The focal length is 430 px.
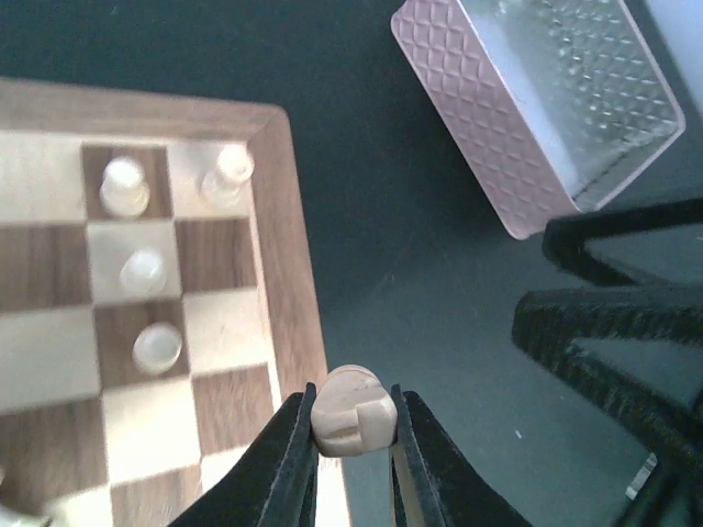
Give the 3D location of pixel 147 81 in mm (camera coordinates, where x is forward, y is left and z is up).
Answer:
(200, 96, 86)

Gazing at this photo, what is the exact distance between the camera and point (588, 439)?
0.282m

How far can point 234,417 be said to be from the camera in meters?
0.165

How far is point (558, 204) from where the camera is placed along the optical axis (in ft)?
0.811

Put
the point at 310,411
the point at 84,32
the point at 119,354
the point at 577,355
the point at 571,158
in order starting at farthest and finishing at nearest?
1. the point at 571,158
2. the point at 84,32
3. the point at 119,354
4. the point at 577,355
5. the point at 310,411

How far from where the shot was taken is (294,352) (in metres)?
0.181

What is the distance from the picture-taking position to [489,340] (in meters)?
0.261

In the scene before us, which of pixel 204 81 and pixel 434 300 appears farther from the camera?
pixel 434 300

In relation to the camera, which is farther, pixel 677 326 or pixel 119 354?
pixel 119 354

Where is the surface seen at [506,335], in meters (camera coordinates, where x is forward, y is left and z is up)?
(0.268, -0.096, -0.043)

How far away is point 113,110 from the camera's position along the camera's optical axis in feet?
0.546

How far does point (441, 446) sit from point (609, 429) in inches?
11.49

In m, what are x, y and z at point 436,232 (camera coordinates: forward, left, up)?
(0.259, -0.050, 0.020)

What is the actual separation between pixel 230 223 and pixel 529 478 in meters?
0.225

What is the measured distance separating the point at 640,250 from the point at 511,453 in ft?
0.705

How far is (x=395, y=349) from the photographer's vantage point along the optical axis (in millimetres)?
230

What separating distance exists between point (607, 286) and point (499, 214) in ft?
0.425

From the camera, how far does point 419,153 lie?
26.5cm

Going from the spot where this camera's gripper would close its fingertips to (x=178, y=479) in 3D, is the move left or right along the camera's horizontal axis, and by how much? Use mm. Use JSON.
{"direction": "left", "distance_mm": 63}

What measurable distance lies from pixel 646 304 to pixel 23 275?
7.22 inches

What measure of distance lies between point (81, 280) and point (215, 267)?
0.046 meters

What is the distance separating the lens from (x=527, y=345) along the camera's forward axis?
120 millimetres

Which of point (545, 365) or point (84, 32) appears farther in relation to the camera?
point (84, 32)

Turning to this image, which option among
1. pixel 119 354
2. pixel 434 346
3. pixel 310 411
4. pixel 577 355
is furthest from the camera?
pixel 434 346

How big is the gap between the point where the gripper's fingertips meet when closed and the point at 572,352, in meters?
0.061

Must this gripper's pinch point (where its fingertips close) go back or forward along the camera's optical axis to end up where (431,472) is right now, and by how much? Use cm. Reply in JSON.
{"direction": "back", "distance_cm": 3.7}

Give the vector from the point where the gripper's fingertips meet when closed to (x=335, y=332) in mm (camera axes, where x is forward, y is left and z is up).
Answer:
(121, 9, 0)
